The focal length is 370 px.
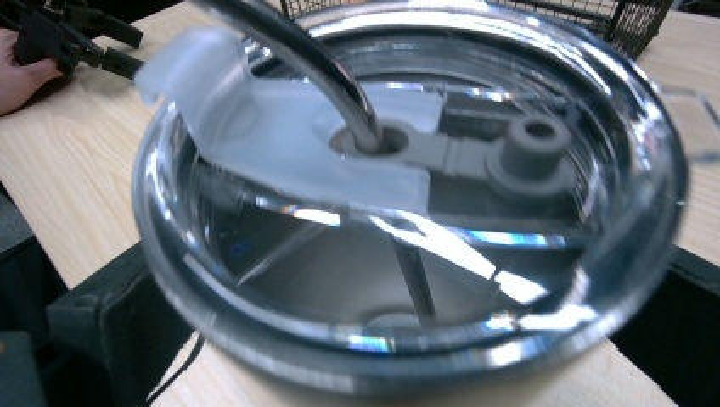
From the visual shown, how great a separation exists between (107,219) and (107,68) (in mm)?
203

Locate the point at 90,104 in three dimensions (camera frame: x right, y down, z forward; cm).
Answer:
(-29.0, -10.7, 39.5)

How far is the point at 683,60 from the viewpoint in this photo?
35.4cm

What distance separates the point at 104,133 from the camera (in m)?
0.357

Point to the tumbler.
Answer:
(408, 170)

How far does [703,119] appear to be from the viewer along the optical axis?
0.299 metres

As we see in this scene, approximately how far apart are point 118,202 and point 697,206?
1.371 ft

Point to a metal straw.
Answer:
(323,77)

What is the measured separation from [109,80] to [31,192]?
17.8 centimetres

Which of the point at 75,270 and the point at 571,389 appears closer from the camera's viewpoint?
the point at 571,389

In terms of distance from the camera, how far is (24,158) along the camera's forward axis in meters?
0.339

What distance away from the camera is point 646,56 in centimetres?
36.5

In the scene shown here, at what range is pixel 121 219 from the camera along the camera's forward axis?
0.280 metres

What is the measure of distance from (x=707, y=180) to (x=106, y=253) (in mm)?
424

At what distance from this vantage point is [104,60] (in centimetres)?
38.1

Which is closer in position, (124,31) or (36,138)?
(36,138)

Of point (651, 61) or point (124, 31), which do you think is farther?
point (124, 31)

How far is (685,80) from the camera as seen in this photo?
33.4 cm

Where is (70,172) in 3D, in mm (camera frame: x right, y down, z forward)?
(-254, -27, 322)
